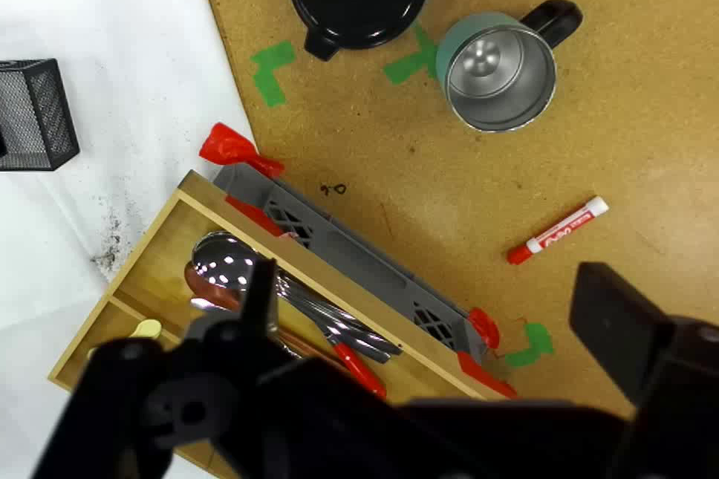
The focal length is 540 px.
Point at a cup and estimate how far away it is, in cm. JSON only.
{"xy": [496, 75], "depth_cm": 54.4}
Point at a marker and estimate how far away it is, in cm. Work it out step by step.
Position in the image: (596, 206)
Edges: (509, 261), (604, 202)
Apparent span = √((604 − 509)² + (261 − 202)²) = 112 px
Actual span ≈ 12.0 cm
Distance = focal length × actual span ÷ apparent span = 540 × 12.0 ÷ 112 = 57.9 cm
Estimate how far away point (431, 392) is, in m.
0.643
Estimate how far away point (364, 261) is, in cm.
61.2
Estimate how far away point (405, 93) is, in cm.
57.7
